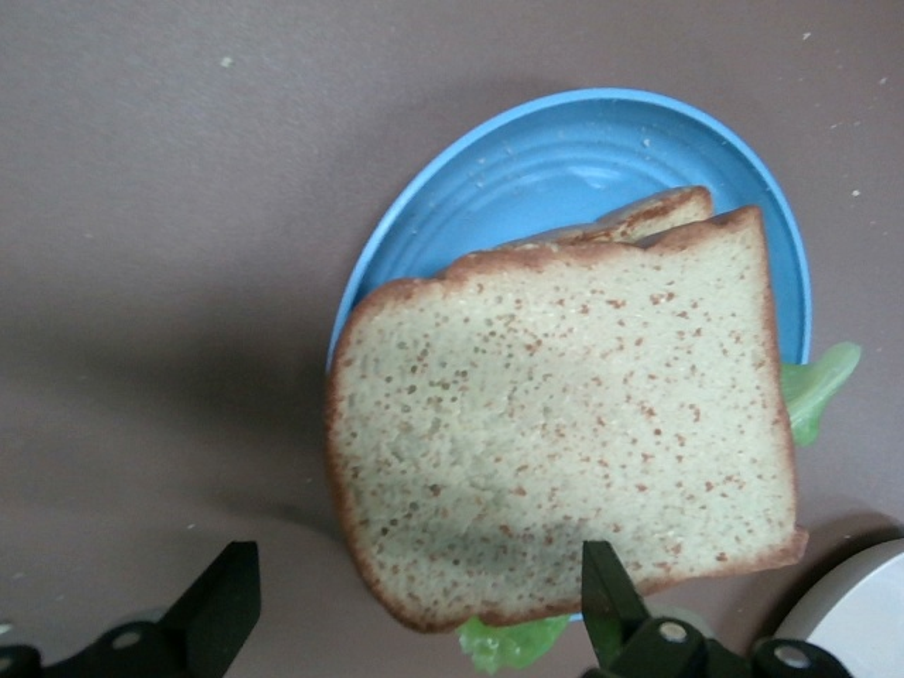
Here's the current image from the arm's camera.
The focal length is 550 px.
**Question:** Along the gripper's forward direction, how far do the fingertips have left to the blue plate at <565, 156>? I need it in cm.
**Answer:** 3.9

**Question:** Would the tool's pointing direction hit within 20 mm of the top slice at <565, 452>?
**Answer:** no

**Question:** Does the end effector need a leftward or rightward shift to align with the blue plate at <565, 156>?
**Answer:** right

